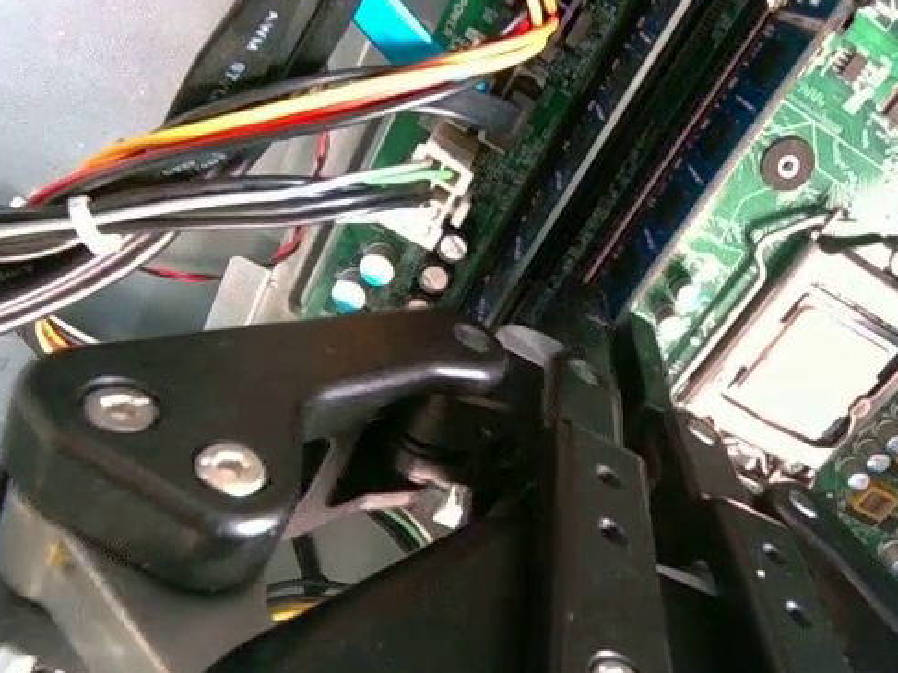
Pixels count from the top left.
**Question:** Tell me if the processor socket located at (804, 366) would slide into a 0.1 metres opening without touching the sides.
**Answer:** Yes.

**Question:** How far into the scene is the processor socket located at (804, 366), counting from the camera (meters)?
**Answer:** 0.183

